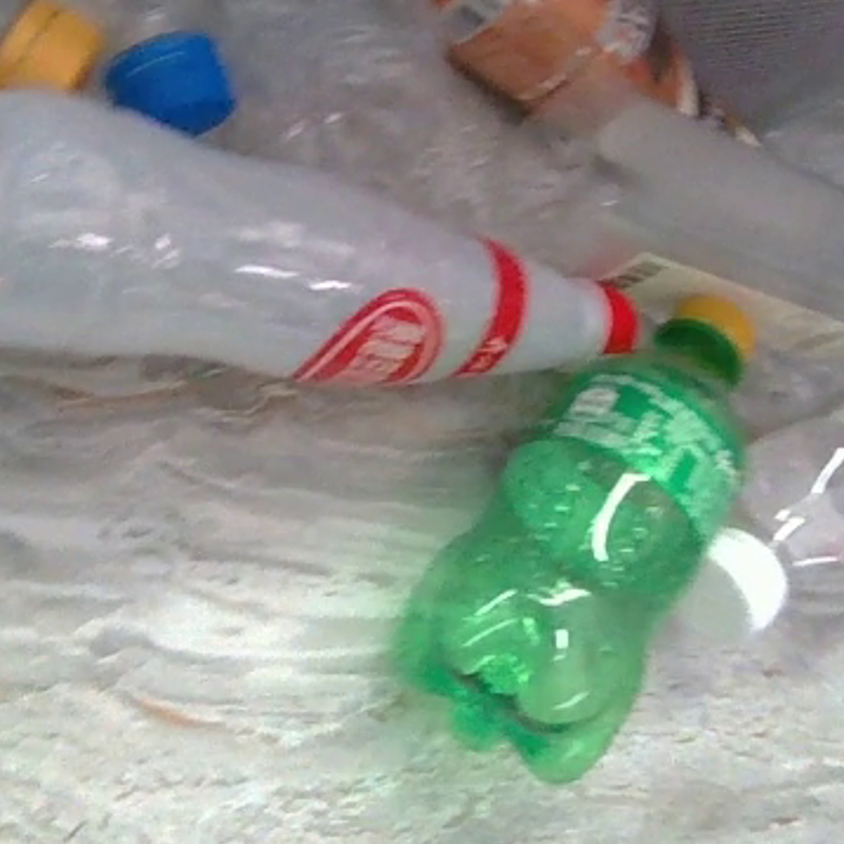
[request] will need to grip the green bottle, how wide is it
[reply] 5.7 centimeters
[request] Estimate the true distance between the green bottle at pixel <526, 623> and the red label at pixel <392, 340>.
[reply] 7.5 centimeters
